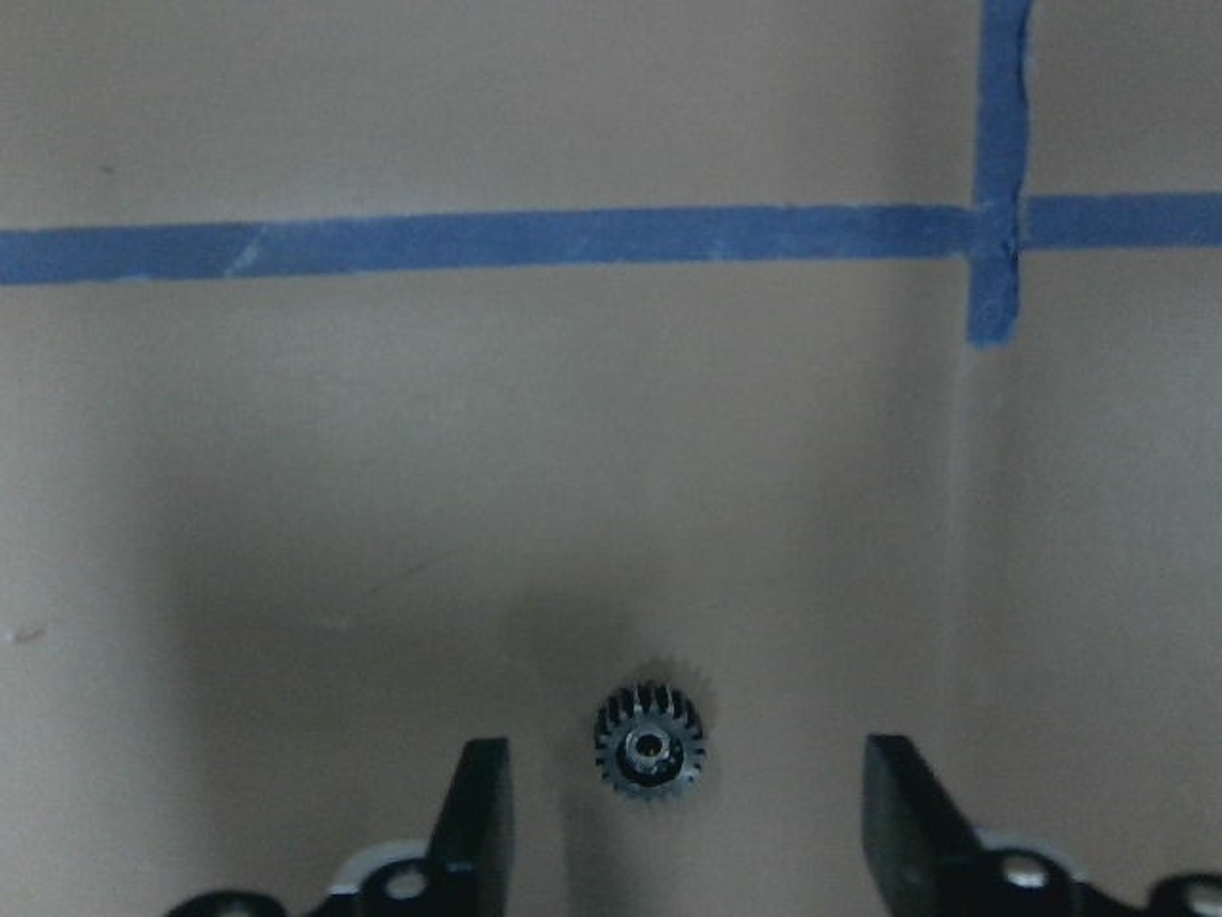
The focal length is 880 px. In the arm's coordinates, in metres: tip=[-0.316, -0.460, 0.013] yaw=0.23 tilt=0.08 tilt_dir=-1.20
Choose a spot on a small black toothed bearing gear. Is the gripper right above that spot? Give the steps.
Small black toothed bearing gear: pixel (646, 726)
Spot straight below the gripper: (677, 733)
Gap right in the image ~ -0.006 m
Gap up in the image ~ 0.001 m
Image right, in the arm's axes = (cos(yaw), sin(yaw)) = (cos(0.23), sin(0.23)) = (0.974, 0.228)
Image up, in the arm's axes = (-sin(yaw), cos(yaw)) = (-0.228, 0.974)
Move = gap right * image right + gap up * image up = -0.006 * (0.974, 0.228) + 0.001 * (-0.228, 0.974) = (-0.006, 0.000) m
New position = tip + move = (-0.316, -0.460) + (-0.006, 0.000) = (-0.322, -0.460) m
Distance to move = sqrt((-0.006)**2 + 0.000**2) = 0.006 m
Lined up (within 0.02 m)? 0.006 < 0.02, so yes
